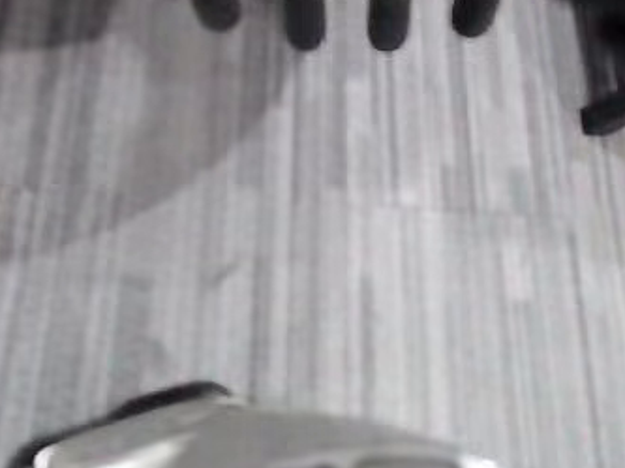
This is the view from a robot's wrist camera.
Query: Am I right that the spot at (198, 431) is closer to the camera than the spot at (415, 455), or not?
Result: No.
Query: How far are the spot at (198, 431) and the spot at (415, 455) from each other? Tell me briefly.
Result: I get 3.9 in.
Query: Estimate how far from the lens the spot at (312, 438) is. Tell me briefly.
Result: 9.3 in from the camera.
